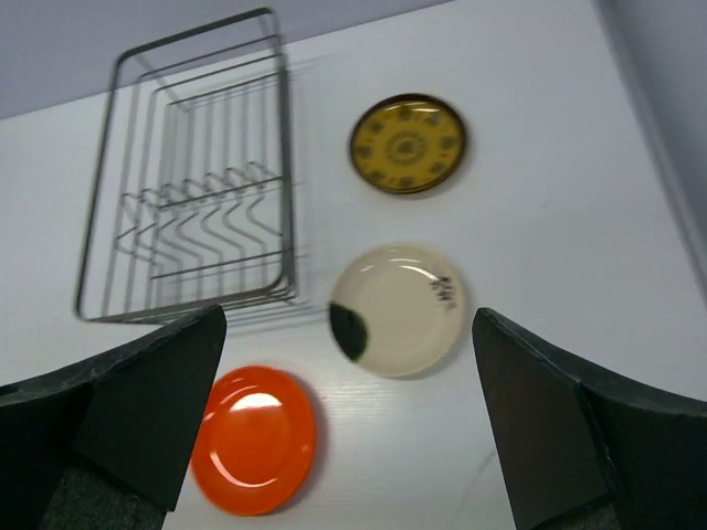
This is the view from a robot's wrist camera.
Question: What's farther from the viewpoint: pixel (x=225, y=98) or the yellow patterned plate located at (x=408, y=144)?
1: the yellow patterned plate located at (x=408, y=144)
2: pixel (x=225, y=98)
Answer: 2

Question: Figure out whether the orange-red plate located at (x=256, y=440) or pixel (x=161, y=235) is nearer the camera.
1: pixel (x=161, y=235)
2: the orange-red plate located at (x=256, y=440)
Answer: 2

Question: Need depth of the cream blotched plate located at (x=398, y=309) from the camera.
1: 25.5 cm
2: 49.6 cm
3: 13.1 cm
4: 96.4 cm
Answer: 2

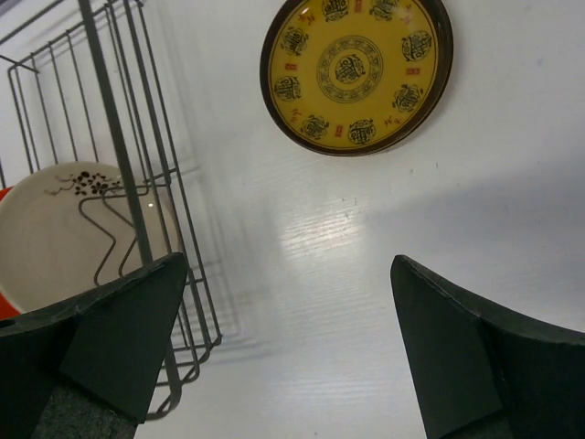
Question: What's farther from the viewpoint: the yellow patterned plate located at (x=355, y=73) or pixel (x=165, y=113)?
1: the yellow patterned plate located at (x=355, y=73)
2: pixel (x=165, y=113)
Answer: 2

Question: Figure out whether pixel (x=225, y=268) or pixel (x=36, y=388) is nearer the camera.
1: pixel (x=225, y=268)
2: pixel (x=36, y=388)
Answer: 2

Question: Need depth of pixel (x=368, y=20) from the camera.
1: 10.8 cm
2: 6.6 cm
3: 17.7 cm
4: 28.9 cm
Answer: 4

